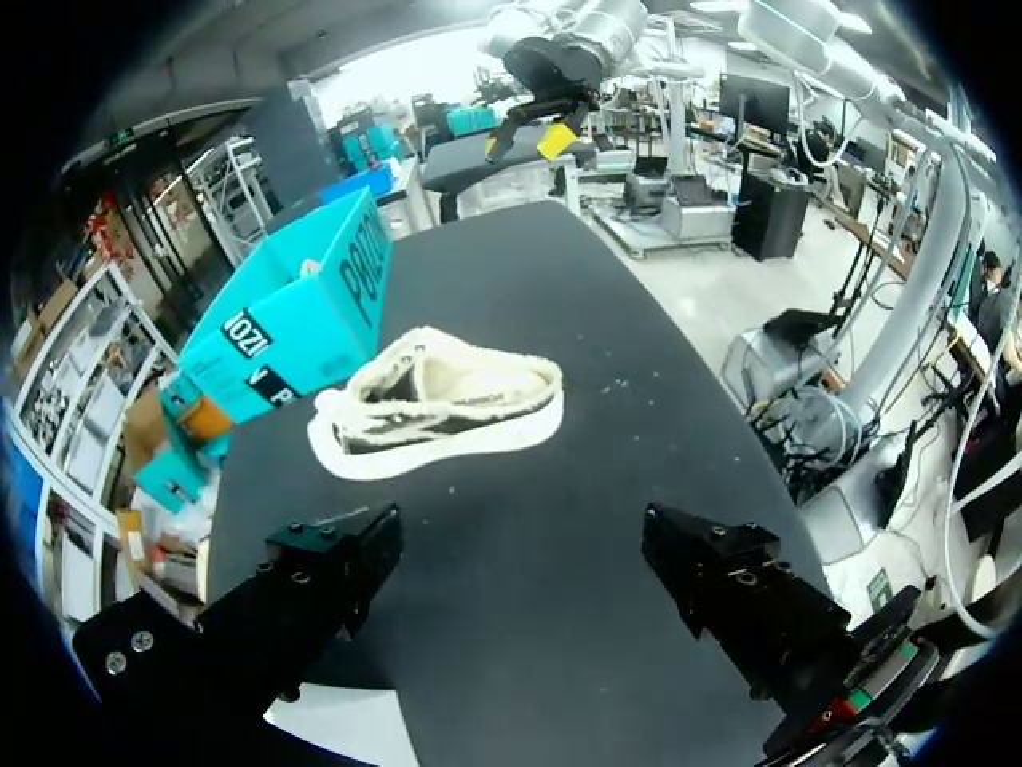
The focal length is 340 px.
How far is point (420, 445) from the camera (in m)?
0.296
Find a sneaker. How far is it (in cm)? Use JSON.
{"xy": [455, 416], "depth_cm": 25.5}
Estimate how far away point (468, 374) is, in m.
0.324
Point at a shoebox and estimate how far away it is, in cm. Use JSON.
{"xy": [289, 328], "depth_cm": 32.8}
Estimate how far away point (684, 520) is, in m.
0.087
